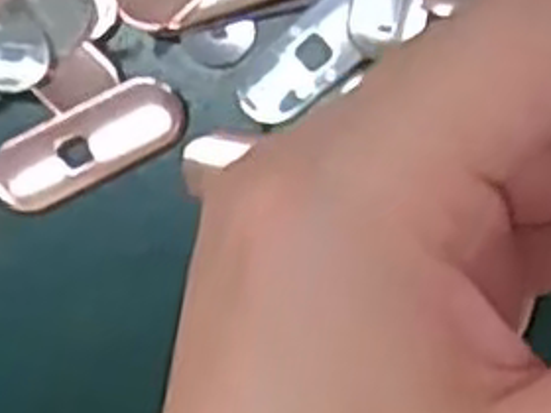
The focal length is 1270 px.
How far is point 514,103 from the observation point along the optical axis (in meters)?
0.141

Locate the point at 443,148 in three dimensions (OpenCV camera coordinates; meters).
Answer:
(0.019, -0.006, 0.140)

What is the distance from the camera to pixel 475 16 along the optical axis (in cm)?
14.1

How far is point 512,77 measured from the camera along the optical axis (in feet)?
0.461

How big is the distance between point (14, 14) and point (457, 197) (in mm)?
205

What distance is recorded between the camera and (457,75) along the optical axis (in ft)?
0.461

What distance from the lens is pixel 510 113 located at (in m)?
0.141

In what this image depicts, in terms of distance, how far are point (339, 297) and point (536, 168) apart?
0.045m

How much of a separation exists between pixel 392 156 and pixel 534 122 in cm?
1.7

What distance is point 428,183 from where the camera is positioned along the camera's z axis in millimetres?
140

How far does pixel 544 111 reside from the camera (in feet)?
0.466

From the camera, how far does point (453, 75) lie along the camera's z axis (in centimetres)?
14.1

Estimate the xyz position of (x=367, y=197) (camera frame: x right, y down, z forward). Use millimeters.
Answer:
(10, -1, 140)

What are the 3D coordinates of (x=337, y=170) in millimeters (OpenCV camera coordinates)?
(7, -4, 141)

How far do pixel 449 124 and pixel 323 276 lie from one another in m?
0.022

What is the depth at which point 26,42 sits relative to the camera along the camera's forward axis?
32.0 cm

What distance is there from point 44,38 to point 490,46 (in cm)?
19.8
